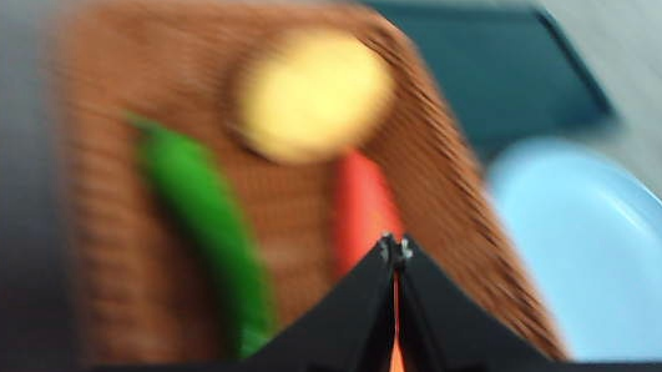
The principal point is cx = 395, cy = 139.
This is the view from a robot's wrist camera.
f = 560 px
- Output the position of the green chilli pepper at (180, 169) minus the position of the fingertips, along camera axes x right, y up, z backward, in mm.
= (-101, 13, -132)
